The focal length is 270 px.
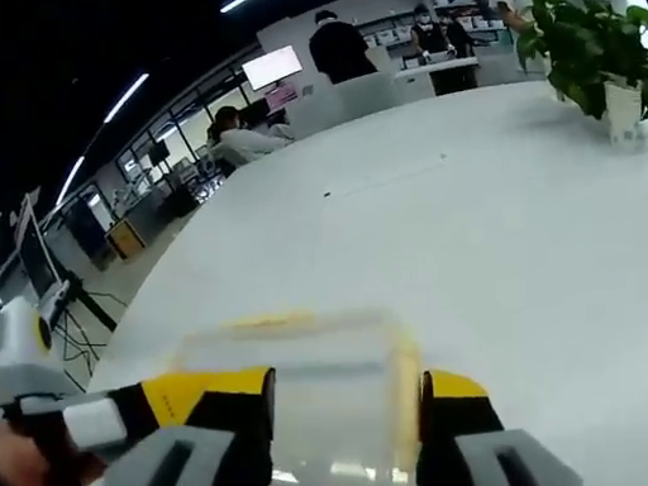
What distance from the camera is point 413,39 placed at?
2.70m

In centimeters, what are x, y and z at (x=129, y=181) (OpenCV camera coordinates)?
(-399.0, -123.8, 429.2)

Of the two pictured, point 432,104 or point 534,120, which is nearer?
point 534,120

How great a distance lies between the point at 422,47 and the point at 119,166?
5.80 m

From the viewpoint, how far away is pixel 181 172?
4.25m

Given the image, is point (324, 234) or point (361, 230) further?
point (324, 234)

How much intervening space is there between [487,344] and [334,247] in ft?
0.70

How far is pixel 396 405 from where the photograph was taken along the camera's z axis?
0.14 meters

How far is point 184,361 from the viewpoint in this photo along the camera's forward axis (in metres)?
0.28

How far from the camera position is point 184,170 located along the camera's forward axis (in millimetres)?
4270

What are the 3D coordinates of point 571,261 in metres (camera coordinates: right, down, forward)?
(0.215, 0.016, 0.158)

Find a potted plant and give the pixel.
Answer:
(608,38)

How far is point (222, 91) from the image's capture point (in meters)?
4.12

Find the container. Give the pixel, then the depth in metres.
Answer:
(336, 414), 0.150 metres

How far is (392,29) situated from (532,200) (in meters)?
4.40

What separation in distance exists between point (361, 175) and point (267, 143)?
1.70m

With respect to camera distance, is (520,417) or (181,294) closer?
(520,417)

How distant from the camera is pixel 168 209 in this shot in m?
4.30

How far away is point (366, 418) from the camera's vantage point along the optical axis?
140mm
